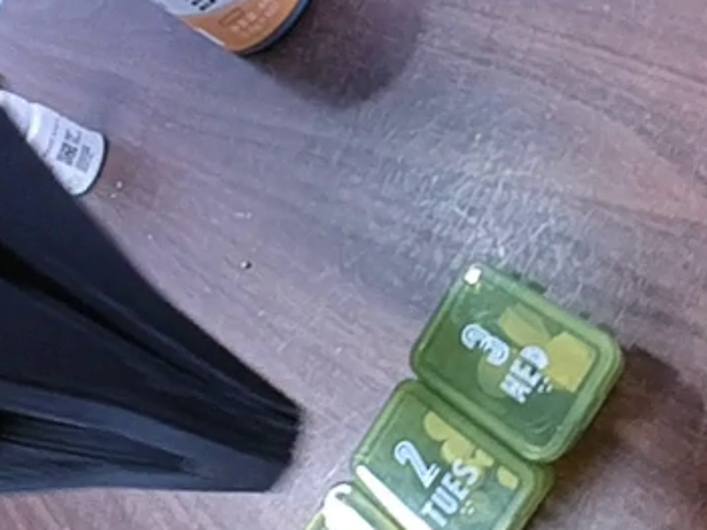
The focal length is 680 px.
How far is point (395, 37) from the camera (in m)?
0.22
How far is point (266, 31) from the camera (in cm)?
24.6
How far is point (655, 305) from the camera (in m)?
0.15
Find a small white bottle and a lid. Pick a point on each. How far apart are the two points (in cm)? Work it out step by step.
Small white bottle: at (71, 148), depth ≈ 28.7 cm
Lid: at (514, 359), depth ≈ 13.2 cm
Offset in the image plane ≈ 18.8 cm
Depth offset = 28.7 - 13.2 = 15.5 cm
Total distance = sqrt(offset in the image plane^2 + depth offset^2) = sqrt(18.8^2 + 15.5^2) = 24.4 cm
